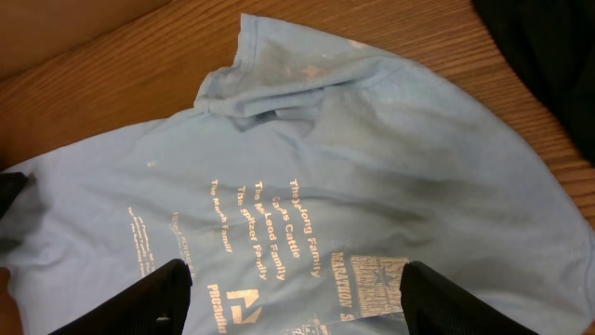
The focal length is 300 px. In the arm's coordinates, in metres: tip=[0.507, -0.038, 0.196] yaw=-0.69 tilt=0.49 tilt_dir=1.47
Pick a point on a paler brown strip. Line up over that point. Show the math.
Paler brown strip: at (56, 29)
Spot straight below the gripper: (356, 197)
Gap right in the picture ≈ -0.355 m
Gap up in the picture ≈ 0.193 m
Picture right, in the arm's axes = (cos(yaw), sin(yaw)) = (cos(-0.69), sin(-0.69)) = (0.771, -0.637)
Picture up, in the arm's axes = (-sin(yaw), cos(yaw)) = (0.637, 0.771)
Move = gap right * picture right + gap up * picture up = -0.355 * (0.771, -0.637) + 0.193 * (0.637, 0.771) = (-0.151, 0.375) m
New position = tip + move = (0.507, -0.038) + (-0.151, 0.375) = (0.356, 0.337) m
Length of the move = sqrt((-0.151)^2 + 0.375^2) = 0.404 m
Lined up to begin with (within 0.02 m)? 0.404 >= 0.02, so no
